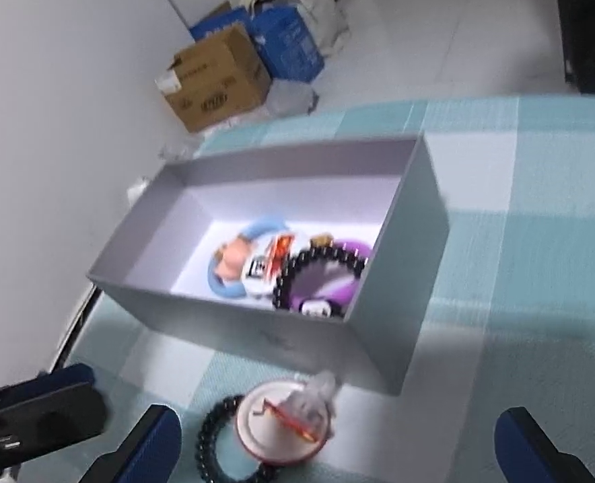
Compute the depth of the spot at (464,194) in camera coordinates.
0.223 metres
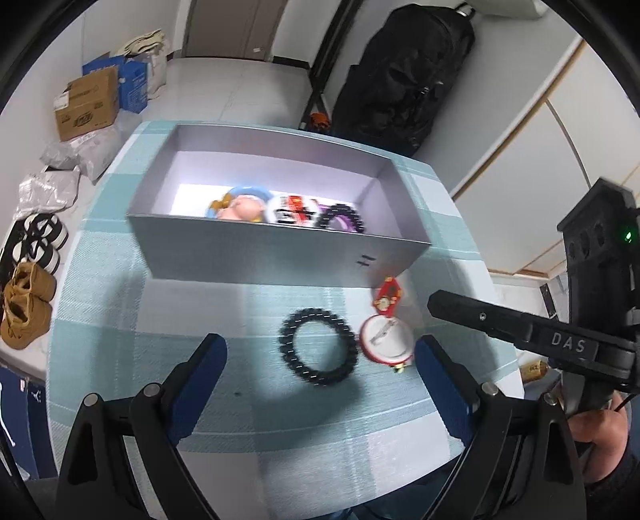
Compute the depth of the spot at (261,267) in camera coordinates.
0.147 metres
